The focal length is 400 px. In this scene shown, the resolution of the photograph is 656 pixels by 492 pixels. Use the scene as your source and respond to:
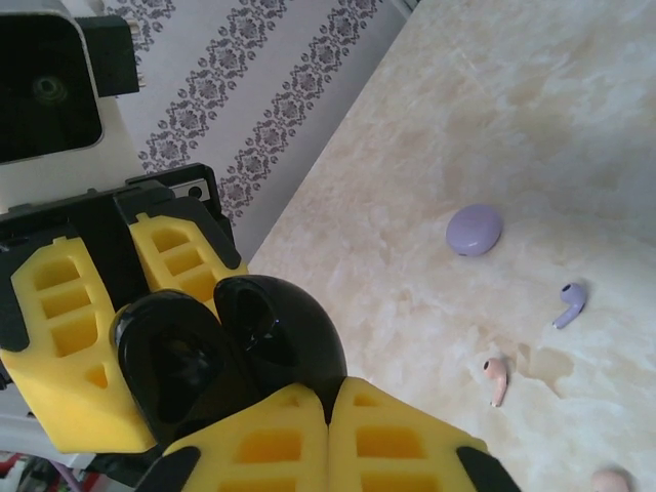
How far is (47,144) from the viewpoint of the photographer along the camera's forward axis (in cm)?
12.5

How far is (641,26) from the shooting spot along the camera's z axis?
1.115 feet

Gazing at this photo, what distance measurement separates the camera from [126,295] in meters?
0.15

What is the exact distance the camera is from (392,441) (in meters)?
0.07

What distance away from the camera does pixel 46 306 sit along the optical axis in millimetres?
105

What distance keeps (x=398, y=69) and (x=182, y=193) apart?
0.57 meters

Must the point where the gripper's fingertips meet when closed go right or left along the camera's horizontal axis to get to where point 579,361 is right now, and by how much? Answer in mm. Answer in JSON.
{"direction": "right", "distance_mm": 161}

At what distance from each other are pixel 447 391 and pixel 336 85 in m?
0.61

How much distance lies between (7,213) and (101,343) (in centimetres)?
6.5

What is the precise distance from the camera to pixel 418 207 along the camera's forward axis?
44.5 cm

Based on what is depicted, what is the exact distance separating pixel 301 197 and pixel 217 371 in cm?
60.6

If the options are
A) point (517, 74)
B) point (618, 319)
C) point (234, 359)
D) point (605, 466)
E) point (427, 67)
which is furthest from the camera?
point (427, 67)

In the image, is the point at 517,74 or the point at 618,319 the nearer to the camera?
the point at 618,319

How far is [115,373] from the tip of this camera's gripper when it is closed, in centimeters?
5.1

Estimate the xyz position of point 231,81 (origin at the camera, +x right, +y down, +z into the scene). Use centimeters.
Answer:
(-16.3, -28.4, 67.5)

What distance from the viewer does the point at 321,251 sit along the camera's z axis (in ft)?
1.81

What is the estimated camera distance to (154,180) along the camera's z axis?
15.7cm

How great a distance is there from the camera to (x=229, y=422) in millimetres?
71

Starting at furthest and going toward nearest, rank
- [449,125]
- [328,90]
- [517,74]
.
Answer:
1. [328,90]
2. [449,125]
3. [517,74]

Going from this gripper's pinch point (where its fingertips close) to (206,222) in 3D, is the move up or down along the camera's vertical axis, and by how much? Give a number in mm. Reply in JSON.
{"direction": "up", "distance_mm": 45}

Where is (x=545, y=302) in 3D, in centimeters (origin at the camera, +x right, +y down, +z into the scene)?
(15.8, 3.8, 29.0)

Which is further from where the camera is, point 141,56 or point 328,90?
point 328,90

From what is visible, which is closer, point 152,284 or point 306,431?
point 306,431

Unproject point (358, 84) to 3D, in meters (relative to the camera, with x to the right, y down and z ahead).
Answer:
(0.058, -0.318, 0.772)

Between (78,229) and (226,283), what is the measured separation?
0.08 meters

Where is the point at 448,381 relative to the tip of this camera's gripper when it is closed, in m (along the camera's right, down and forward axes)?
(0.095, 0.069, 0.226)
